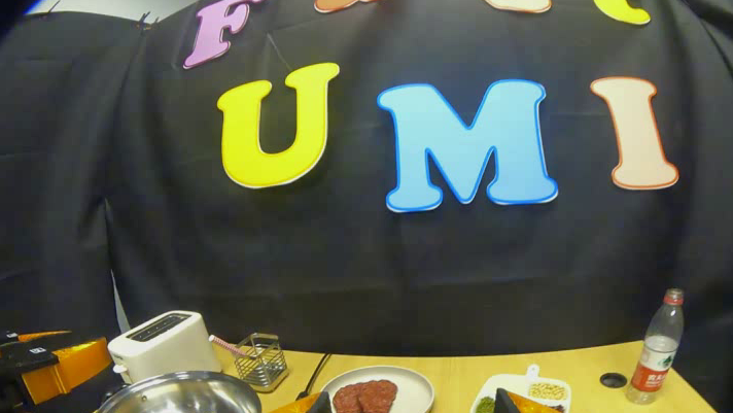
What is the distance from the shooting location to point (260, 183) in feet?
2.484

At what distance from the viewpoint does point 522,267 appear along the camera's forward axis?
2.000 feet

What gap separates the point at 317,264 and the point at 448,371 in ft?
1.265

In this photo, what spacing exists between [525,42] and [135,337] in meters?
1.032

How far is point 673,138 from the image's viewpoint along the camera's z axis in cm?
48.7

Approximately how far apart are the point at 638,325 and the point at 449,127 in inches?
26.30

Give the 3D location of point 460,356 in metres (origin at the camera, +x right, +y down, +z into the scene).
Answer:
(0.206, 0.377, 0.644)

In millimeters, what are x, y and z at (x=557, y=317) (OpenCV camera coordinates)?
(405, 258, 581)

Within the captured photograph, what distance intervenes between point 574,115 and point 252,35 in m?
0.851

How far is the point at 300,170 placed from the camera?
0.730m

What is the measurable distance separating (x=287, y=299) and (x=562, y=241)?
2.092 feet

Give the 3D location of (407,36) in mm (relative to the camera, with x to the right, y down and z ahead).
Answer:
(75, -450, 669)

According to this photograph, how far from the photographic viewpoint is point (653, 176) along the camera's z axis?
0.509m

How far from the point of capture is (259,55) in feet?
2.549

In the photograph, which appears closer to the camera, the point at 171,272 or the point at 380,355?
the point at 380,355

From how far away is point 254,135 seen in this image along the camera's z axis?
2.505 ft

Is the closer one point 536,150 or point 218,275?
point 536,150

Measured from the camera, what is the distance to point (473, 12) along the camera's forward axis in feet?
2.050

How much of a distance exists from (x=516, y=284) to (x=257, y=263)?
1.959 feet

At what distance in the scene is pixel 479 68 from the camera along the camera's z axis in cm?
62.6

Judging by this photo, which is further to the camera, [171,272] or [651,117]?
[171,272]
